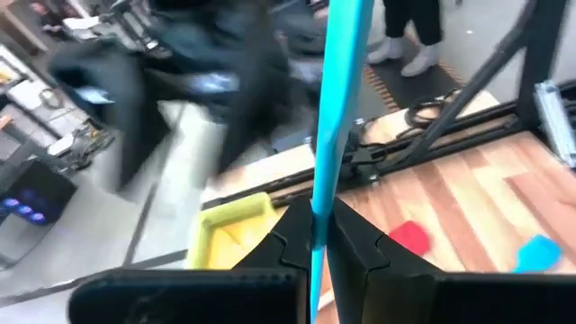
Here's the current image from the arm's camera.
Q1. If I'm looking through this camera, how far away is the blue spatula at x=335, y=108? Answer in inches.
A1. 2.8in

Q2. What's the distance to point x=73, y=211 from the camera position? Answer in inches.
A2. 102.2in

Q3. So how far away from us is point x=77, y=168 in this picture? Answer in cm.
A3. 290.8cm

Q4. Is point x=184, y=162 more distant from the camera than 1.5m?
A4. yes

